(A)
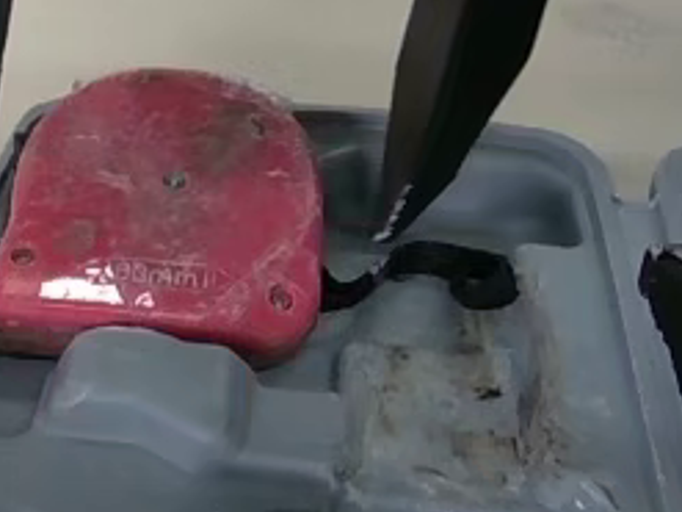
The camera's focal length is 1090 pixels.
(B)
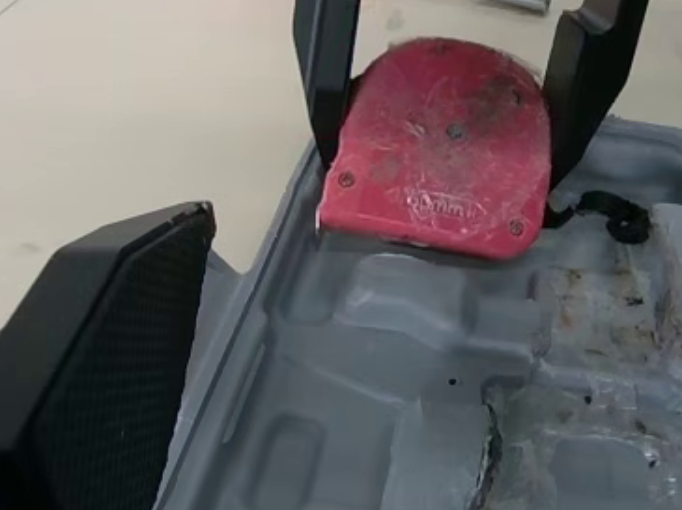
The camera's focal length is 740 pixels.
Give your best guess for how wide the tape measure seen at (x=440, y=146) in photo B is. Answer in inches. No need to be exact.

2

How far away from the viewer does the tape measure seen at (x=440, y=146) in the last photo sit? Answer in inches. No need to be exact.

8

